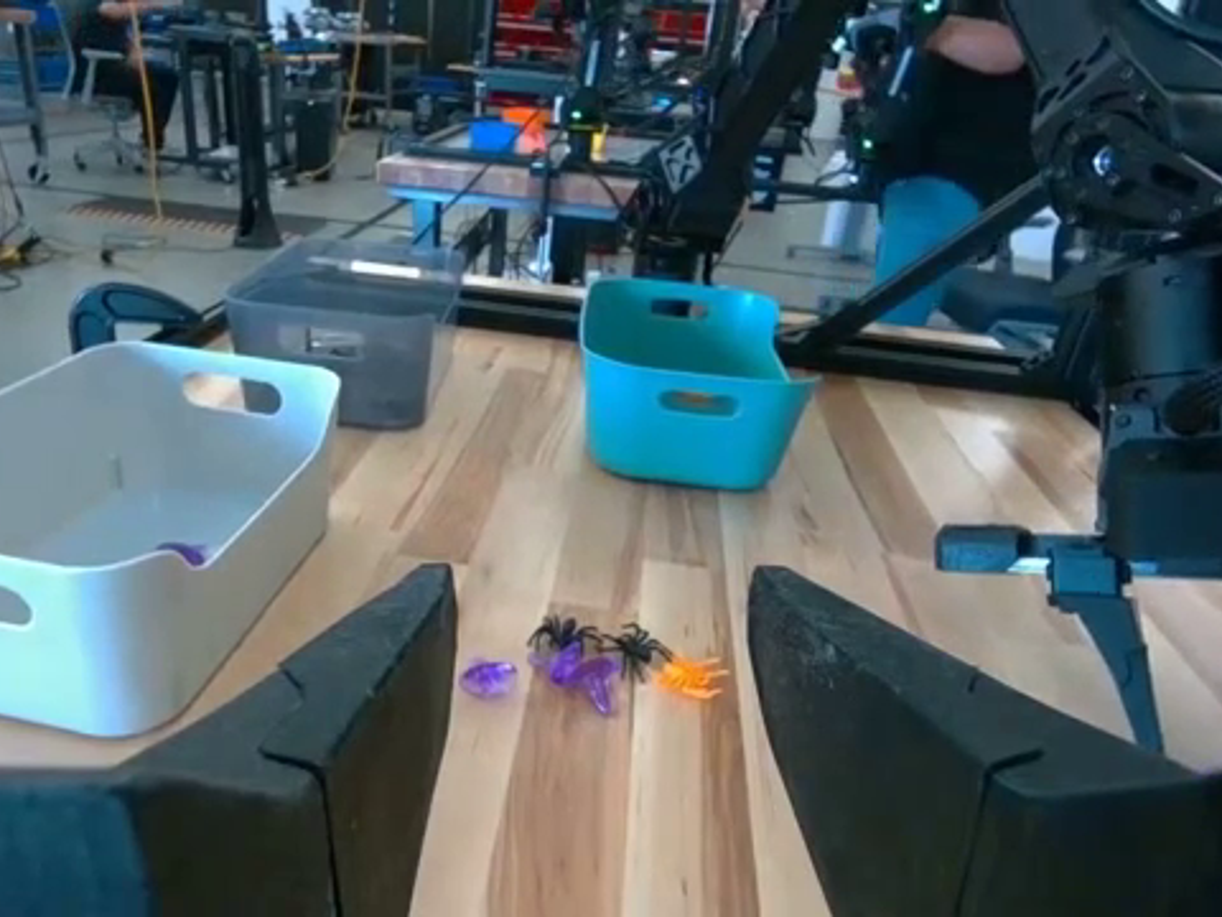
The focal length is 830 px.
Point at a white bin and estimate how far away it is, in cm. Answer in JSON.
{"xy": [1, 587], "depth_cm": 28.5}
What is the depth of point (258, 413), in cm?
43.9
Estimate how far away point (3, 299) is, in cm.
339.3
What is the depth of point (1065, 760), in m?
0.060
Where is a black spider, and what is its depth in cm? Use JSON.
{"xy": [635, 645], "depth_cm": 37.2}
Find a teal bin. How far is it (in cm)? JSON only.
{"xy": [696, 398], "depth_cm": 50.6}
